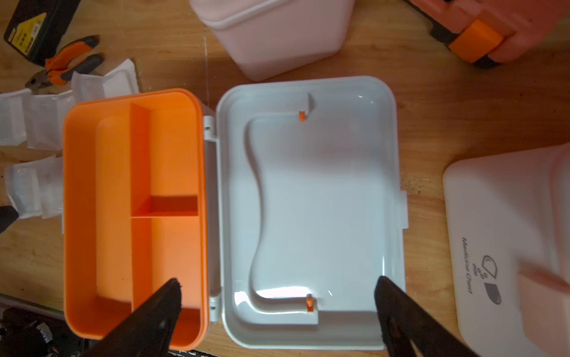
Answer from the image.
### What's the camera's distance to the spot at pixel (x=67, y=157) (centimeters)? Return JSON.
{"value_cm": 21}

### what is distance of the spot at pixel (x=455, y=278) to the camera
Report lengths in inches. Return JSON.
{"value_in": 10}

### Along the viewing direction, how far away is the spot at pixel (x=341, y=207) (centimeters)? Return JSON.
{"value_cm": 19}

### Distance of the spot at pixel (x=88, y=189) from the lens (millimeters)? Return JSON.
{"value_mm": 219}

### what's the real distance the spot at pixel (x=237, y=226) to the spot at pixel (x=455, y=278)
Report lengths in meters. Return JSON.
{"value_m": 0.27}

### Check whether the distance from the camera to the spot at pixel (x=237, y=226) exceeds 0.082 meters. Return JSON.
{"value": true}

